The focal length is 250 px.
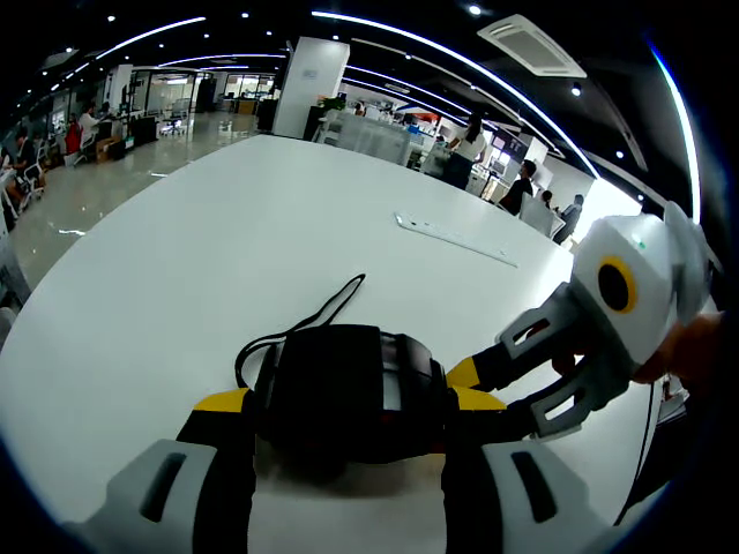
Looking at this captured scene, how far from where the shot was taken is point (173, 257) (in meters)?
0.19

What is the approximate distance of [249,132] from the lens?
3993 mm

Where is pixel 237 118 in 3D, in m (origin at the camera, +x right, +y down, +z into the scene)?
(-2.816, -3.773, 4.250)

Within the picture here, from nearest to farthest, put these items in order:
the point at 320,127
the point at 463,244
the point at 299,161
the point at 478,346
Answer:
the point at 478,346
the point at 463,244
the point at 299,161
the point at 320,127

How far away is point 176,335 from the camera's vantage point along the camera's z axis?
0.14m

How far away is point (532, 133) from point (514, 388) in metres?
6.69

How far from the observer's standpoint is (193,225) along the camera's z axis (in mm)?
239

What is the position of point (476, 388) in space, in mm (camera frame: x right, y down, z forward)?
(73, 67, 128)

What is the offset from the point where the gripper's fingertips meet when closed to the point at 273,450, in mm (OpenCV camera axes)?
(-52, 40, -7)

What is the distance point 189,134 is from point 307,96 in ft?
8.41

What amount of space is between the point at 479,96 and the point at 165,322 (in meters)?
6.77

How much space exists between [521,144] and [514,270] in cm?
370.0

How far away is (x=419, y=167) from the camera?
313.7cm

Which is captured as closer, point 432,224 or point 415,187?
point 432,224

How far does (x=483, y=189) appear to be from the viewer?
3.12 m

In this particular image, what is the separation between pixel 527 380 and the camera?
8.08 inches

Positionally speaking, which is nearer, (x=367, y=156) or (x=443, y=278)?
(x=443, y=278)

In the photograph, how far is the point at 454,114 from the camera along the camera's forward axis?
5.06 metres

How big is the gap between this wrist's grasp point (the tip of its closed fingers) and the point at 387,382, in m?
0.05

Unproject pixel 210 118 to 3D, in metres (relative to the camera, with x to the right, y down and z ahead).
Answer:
(-3.470, -3.813, 4.011)

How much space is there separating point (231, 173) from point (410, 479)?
1.659 ft

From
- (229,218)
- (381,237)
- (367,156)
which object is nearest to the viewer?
(229,218)

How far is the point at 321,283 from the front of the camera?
9.12 inches

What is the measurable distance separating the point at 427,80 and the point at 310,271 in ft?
22.79

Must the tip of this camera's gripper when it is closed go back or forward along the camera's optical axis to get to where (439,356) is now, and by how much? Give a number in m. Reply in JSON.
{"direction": "forward", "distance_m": 0.088}

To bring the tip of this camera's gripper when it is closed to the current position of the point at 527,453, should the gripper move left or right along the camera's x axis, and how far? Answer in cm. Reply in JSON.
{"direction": "right", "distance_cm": 4.9}
